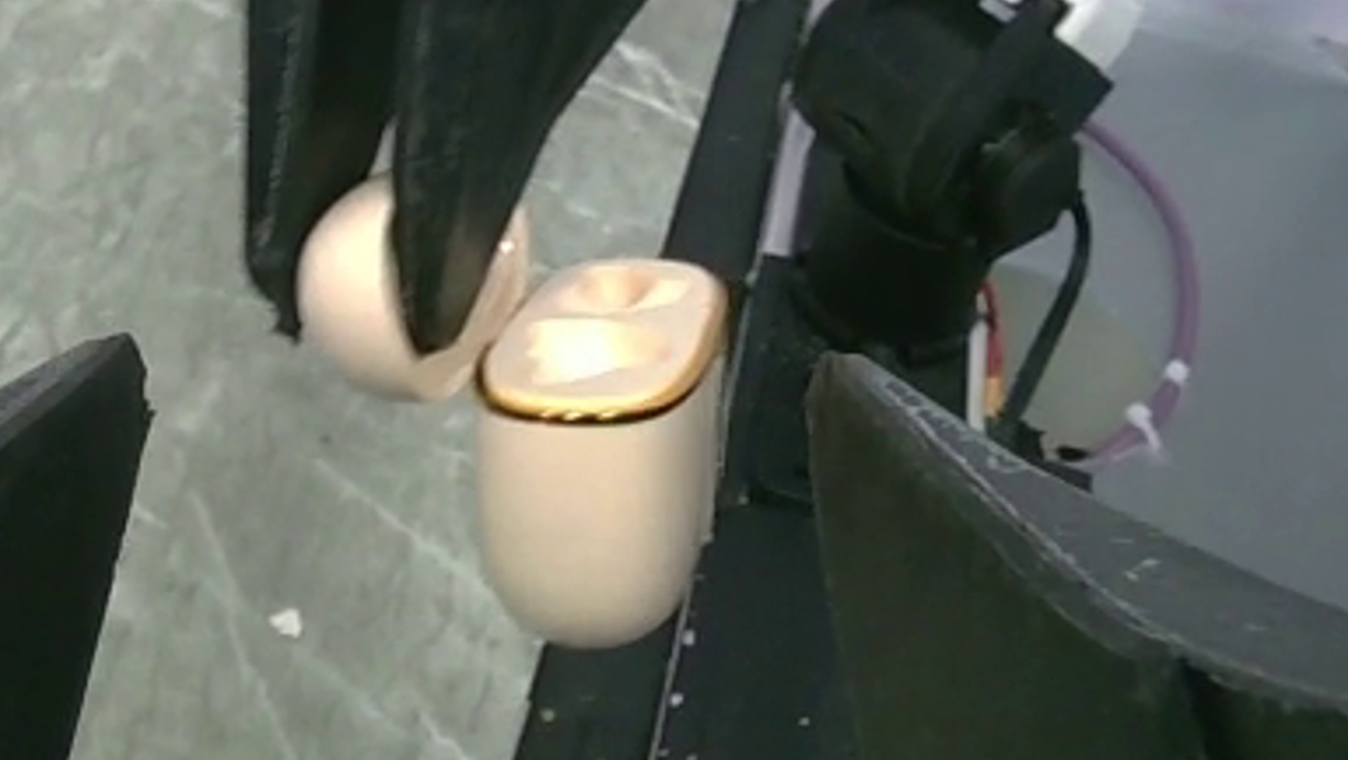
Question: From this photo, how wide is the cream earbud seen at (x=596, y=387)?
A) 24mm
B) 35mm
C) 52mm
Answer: A)

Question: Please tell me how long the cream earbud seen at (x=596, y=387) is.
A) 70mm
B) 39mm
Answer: B)

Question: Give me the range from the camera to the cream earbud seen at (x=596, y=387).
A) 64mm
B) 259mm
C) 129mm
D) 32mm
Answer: C)

